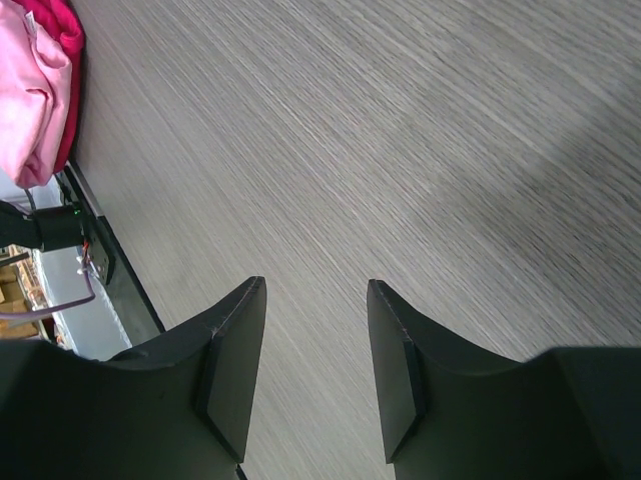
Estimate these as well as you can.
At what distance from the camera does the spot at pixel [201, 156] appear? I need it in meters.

Approx. 0.321 meters

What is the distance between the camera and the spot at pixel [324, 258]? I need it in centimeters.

Approx. 24.5 centimeters

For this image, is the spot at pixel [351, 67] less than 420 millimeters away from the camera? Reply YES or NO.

YES

